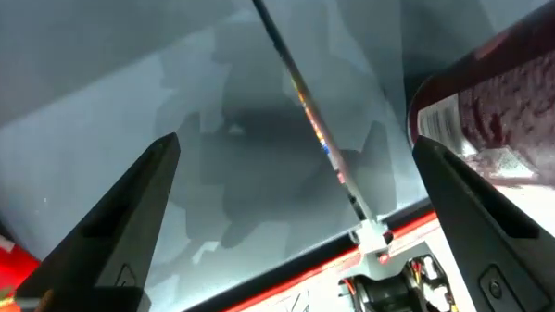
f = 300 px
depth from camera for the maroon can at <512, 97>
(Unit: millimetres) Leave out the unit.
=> 90
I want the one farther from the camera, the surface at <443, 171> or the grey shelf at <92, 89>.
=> grey shelf at <92, 89>
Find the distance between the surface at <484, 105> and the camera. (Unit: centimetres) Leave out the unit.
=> 10.2
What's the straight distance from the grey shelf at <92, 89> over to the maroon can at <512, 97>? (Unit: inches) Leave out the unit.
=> 7.6
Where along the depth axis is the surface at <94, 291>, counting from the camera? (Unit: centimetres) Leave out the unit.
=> 6.3
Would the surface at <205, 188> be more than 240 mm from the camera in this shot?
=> No
